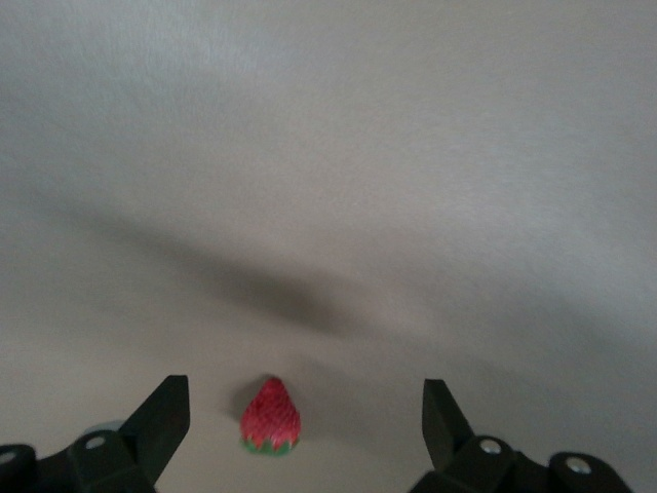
- depth reading for the small red strawberry at (271,417): 20.9 cm
- camera range to the point at (7,348): 21.5 cm
- sensor-to-point at (566,207) distance: 19.2 cm
- range to the point at (573,34): 17.3 cm
- depth at the point at (5,350): 21.5 cm
